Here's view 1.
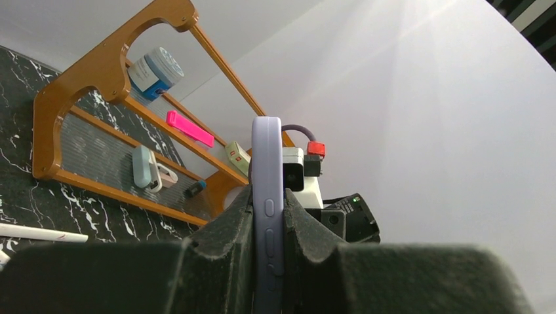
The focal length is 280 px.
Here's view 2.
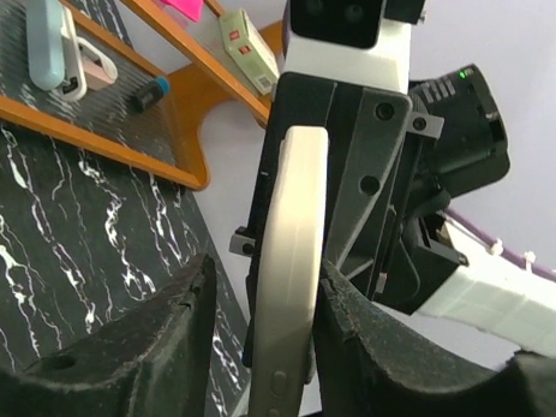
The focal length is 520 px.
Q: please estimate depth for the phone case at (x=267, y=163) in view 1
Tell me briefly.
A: The depth is 0.111 m.
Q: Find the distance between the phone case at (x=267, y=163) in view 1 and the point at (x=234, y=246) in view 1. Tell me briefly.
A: About 0.045 m.
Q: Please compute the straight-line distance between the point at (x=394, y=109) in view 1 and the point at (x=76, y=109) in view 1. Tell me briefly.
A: 0.745 m or so.
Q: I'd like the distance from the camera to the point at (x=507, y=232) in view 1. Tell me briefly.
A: Maybe 0.682 m.
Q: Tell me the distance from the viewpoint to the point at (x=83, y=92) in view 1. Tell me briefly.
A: Its depth is about 0.422 m.
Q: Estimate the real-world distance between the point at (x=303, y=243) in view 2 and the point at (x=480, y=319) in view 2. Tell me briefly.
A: They're about 0.318 m apart.
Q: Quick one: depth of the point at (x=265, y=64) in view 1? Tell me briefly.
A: That's 0.885 m.
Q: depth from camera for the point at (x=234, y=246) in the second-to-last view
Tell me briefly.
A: 0.072 m.
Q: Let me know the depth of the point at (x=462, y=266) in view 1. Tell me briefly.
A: Roughly 0.032 m.
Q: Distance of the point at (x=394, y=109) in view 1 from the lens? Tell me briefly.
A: I'd say 0.776 m.
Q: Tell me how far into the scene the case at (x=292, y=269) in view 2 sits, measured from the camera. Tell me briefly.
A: The depth is 0.115 m.
